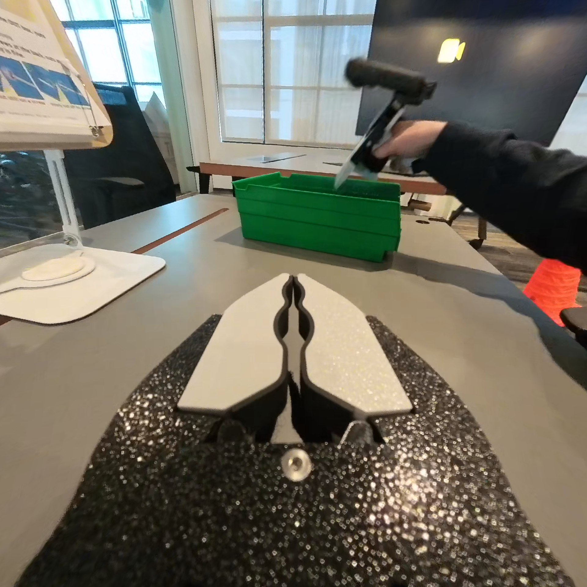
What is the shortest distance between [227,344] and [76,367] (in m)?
0.205

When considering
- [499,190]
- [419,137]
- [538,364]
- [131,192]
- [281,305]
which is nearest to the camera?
[281,305]

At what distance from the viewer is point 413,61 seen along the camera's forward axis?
2.022 meters

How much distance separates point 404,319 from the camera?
0.948ft

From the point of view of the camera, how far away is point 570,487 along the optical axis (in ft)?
0.493

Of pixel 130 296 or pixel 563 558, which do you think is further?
pixel 130 296

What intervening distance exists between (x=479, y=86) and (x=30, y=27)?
2.863 m

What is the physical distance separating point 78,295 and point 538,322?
54.9 cm

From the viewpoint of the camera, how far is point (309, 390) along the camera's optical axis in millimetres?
70

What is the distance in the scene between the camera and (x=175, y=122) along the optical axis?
11.749ft

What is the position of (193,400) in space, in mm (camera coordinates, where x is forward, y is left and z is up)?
(65, 27, -29)

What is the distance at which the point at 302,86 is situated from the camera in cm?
338.4

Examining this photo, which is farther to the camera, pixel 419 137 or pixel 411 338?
pixel 419 137

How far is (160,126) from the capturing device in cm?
355.2

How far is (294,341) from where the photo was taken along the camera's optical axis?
0.247 m

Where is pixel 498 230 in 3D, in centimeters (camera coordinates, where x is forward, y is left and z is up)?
(310.1, -258.5, 79.1)

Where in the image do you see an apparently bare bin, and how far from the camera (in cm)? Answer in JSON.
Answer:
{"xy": [317, 219], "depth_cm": 40.9}

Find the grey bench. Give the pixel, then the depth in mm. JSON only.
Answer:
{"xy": [197, 286], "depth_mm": 327}

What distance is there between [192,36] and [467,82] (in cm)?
347.5
